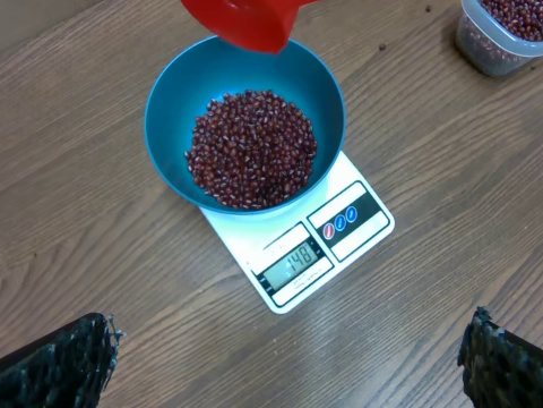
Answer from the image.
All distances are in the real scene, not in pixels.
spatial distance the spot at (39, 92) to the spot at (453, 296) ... 50.9cm.
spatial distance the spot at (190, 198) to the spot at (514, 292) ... 32.8cm.
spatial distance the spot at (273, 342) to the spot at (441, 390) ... 16.6cm.
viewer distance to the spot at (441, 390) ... 33.6cm.
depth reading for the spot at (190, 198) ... 28.7cm.
